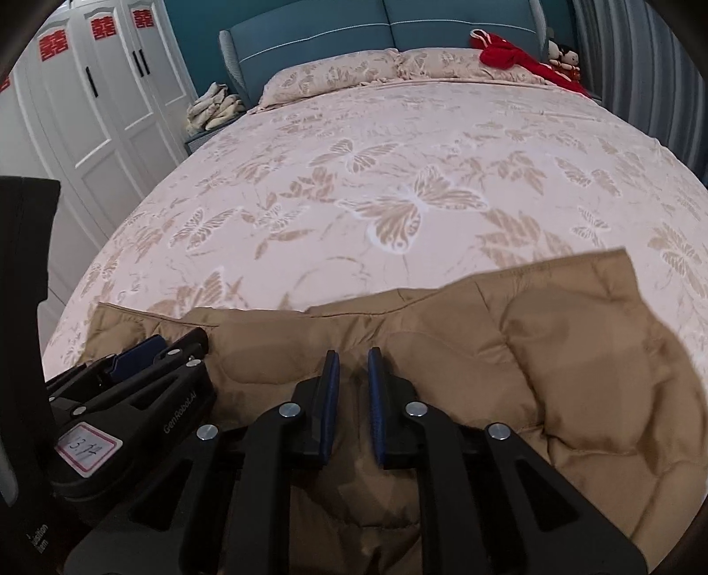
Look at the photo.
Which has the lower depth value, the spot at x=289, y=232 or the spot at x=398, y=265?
The spot at x=398, y=265.
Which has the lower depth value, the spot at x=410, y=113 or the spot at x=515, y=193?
The spot at x=515, y=193.
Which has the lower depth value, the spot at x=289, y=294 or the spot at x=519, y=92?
The spot at x=289, y=294.
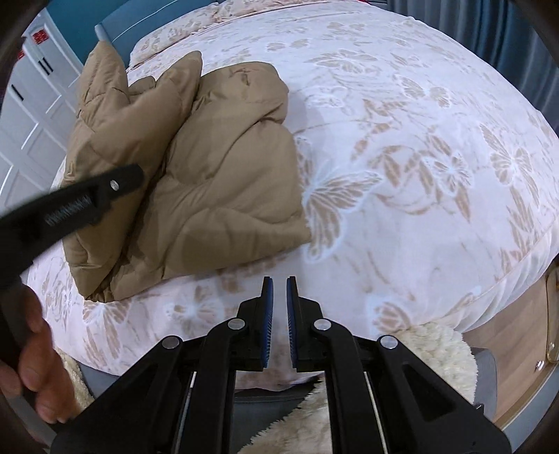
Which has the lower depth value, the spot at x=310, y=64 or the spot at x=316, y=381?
The spot at x=316, y=381.
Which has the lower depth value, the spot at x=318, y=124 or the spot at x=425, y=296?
The spot at x=425, y=296.
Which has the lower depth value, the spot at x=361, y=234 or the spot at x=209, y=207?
The spot at x=209, y=207.
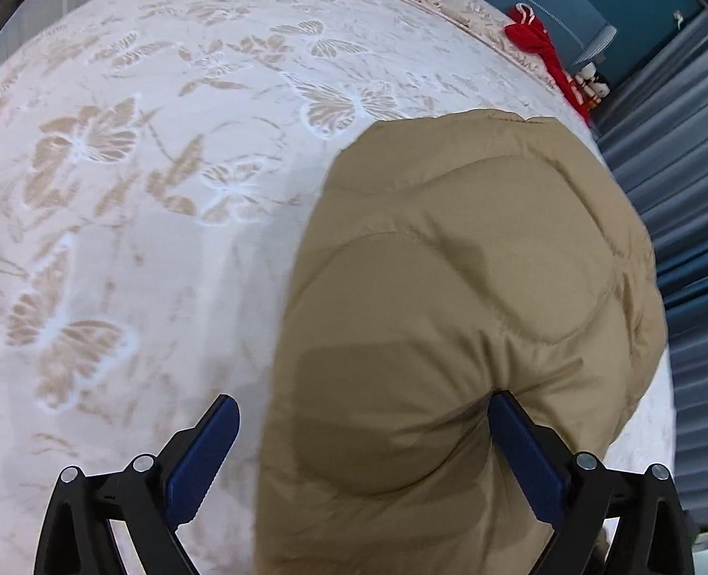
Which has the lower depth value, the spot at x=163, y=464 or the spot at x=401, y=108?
The spot at x=163, y=464.
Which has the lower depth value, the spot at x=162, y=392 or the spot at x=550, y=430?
The spot at x=550, y=430.
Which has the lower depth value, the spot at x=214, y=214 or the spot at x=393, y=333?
The spot at x=393, y=333.
